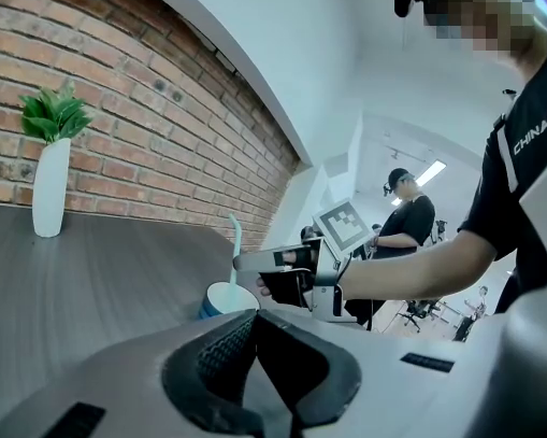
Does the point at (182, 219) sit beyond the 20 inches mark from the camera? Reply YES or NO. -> YES
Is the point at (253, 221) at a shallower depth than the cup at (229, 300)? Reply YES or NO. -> NO
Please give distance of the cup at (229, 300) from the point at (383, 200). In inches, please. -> Best guess: 221.5 inches.
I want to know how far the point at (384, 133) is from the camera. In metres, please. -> Somewhere near 2.615 metres.
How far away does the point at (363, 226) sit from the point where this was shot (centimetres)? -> That's 20.0 centimetres.
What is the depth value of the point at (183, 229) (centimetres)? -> The depth is 58.6 centimetres.
